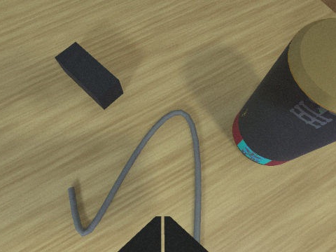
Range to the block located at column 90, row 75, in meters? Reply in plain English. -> Measured from the camera, the block located at column 90, row 75 is 0.230 m away.
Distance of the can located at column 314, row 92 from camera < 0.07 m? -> No.
